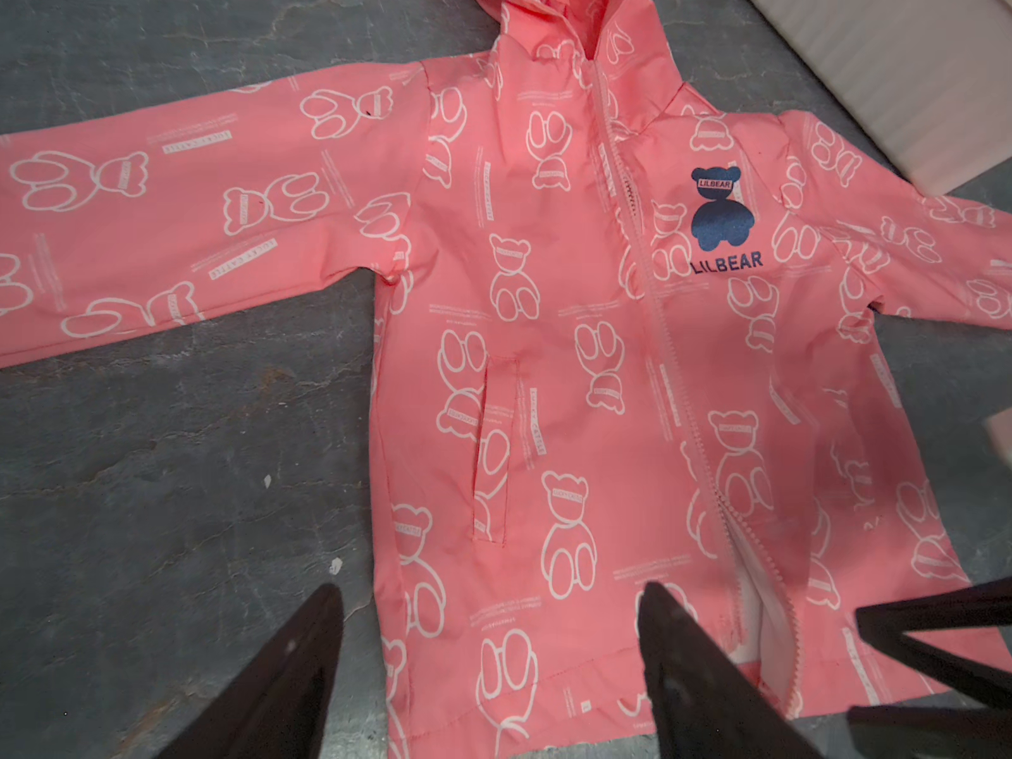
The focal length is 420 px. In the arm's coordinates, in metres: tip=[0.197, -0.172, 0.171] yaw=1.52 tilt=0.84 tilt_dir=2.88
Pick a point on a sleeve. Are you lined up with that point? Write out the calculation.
Sleeve: at (82, 235)
Going straight down, the gripper lands at: (424, 566)
Error right in the image ≈ -0.208 m
Error up in the image ≈ 0.172 m
Image right, in the arm's axes = (cos(yaw), sin(yaw)) = (cos(1.52), sin(1.52)) = (0.051, 0.999)
Image up, in the arm's axes = (-sin(yaw), cos(yaw)) = (-0.999, 0.051)
Move = error right × image right + error up × image up = -0.208 × (0.051, 0.999) + 0.172 × (-0.999, 0.051) = (-0.182, -0.199) m
New position = tip + move = (0.197, -0.172) + (-0.182, -0.199) = (0.015, -0.371) m
Length of the move = √((-0.182)² + (-0.199)²) = 0.270 m
Lined up (within 0.02 m)? 0.270 ≥ 0.02, so no
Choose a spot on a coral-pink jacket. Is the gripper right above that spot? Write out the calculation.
Coral-pink jacket: at (634, 257)
Going straight down, the gripper lands at: (424, 566)
Error right in the image ≈ 0.148 m
Error up in the image ≈ 0.198 m
Image right, in the arm's axes = (cos(yaw), sin(yaw)) = (cos(1.52), sin(1.52)) = (0.051, 0.999)
Image up, in the arm's axes = (-sin(yaw), cos(yaw)) = (-0.999, 0.051)
Move = error right × image right + error up × image up = 0.148 × (0.051, 0.999) + 0.198 × (-0.999, 0.051) = (-0.190, 0.158) m
New position = tip + move = (0.197, -0.172) + (-0.190, 0.158) = (0.007, -0.014) m
Length of the move = √((-0.190)² + 0.158²) = 0.247 m
Lined up (within 0.02 m)? 0.247 ≥ 0.02, so no
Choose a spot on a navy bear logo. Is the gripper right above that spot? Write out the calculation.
Navy bear logo: at (723, 219)
Going straight down, the gripper lands at: (424, 566)
Error right in the image ≈ 0.227 m
Error up in the image ≈ 0.236 m
Image right, in the arm's axes = (cos(yaw), sin(yaw)) = (cos(1.52), sin(1.52)) = (0.051, 0.999)
Image up, in the arm's axes = (-sin(yaw), cos(yaw)) = (-0.999, 0.051)
Move = error right × image right + error up × image up = 0.227 × (0.051, 0.999) + 0.236 × (-0.999, 0.051) = (-0.224, 0.239) m
New position = tip + move = (0.197, -0.172) + (-0.224, 0.239) = (-0.027, 0.067) m
Length of the move = √((-0.224)² + 0.239²) = 0.328 m
Lined up (within 0.02 m)? 0.328 ≥ 0.02, so no
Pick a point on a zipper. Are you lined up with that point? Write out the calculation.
Zipper: at (735, 525)
Going straight down, the gripper lands at: (424, 566)
Error right in the image ≈ 0.199 m
Error up in the image ≈ 0.019 m
Image right, in the arm's axes = (cos(yaw), sin(yaw)) = (cos(1.52), sin(1.52)) = (0.051, 0.999)
Image up, in the arm's axes = (-sin(yaw), cos(yaw)) = (-0.999, 0.051)
Move = error right × image right + error up × image up = 0.199 × (0.051, 0.999) + 0.019 × (-0.999, 0.051) = (-0.009, 0.200) m
New position = tip + move = (0.197, -0.172) + (-0.009, 0.200) = (0.188, 0.028) m
Length of the move = √((-0.009)² + 0.200²) = 0.200 m
Lined up (within 0.02 m)? 0.200 ≥ 0.02, so no
